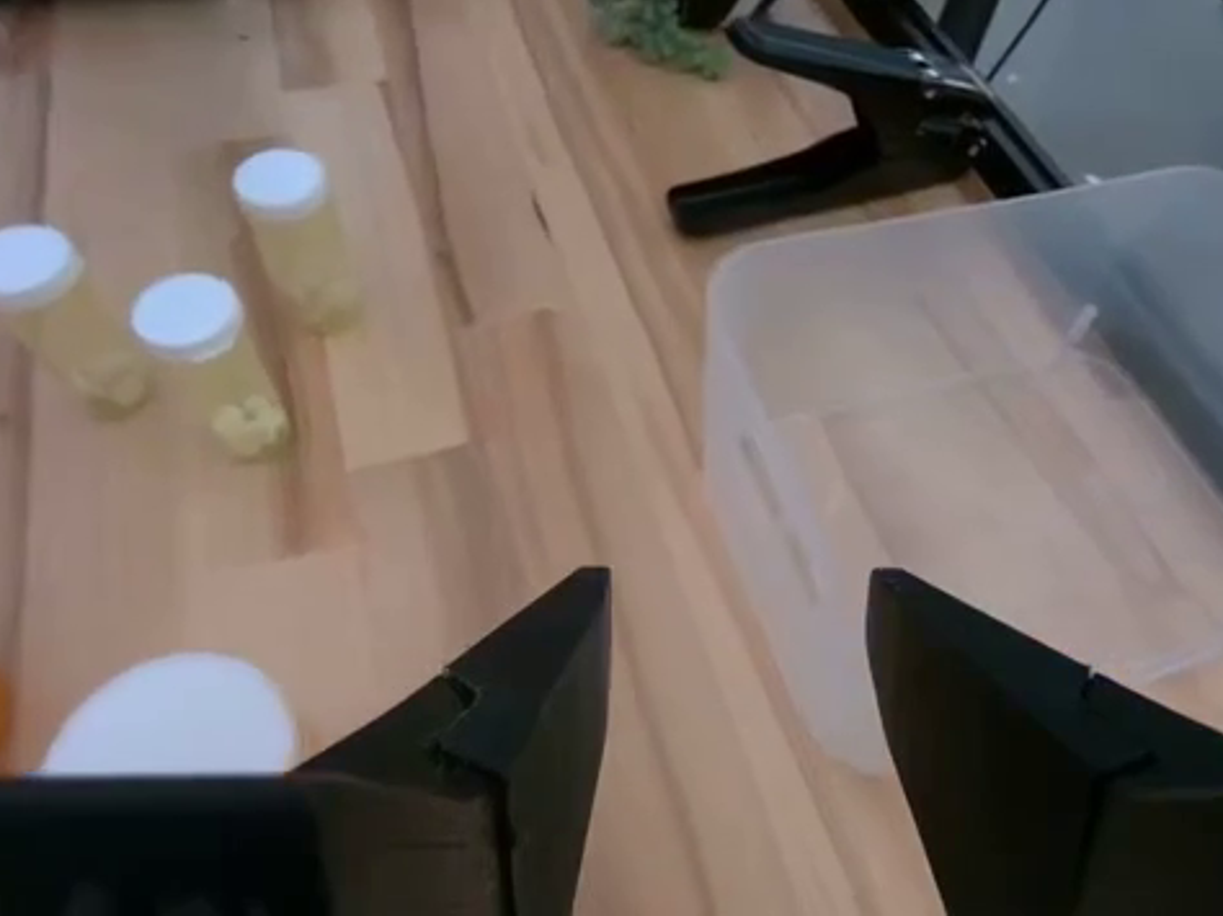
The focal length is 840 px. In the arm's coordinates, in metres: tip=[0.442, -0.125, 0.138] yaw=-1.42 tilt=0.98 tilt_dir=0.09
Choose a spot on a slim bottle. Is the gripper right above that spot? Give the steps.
Slim bottle: pixel (19, 267)
Going straight down, the gripper lands at: (668, 830)
Offset right in the picture ≈ -0.185 m
Offset up in the picture ≈ 0.125 m
Picture right, in the arm's axes = (cos(yaw), sin(yaw)) = (cos(-1.42), sin(-1.42)) = (0.150, -0.989)
Picture up, in the arm's axes = (-sin(yaw), cos(yaw)) = (0.989, 0.150)
Move = offset right × picture right + offset up × picture up = -0.185 × (0.150, -0.989) + 0.125 × (0.989, 0.150) = (0.096, 0.202) m
New position = tip + move = (0.442, -0.125) + (0.096, 0.202) = (0.538, 0.077) m
Length of the move = √(0.096² + 0.202²) = 0.224 m
Lined up (within 0.02 m)? 0.224 ≥ 0.02, so no
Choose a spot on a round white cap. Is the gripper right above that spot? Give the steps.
Round white cap: pixel (282, 171)
Going straight down, the gripper lands at: (668, 830)
Offset right in the picture ≈ -0.127 m
Offset up in the picture ≈ 0.172 m
Picture right, in the arm's axes = (cos(yaw), sin(yaw)) = (cos(-1.42), sin(-1.42)) = (0.150, -0.989)
Picture up, in the arm's axes = (-sin(yaw), cos(yaw)) = (0.989, 0.150)
Move = offset right × picture right + offset up × picture up = -0.127 × (0.150, -0.989) + 0.172 × (0.989, 0.150) = (0.151, 0.151) m
New position = tip + move = (0.442, -0.125) + (0.151, 0.151) = (0.593, 0.026) m
Length of the move = √(0.151² + 0.151²) = 0.214 m
Lined up (within 0.02 m)? 0.214 ≥ 0.02, so no
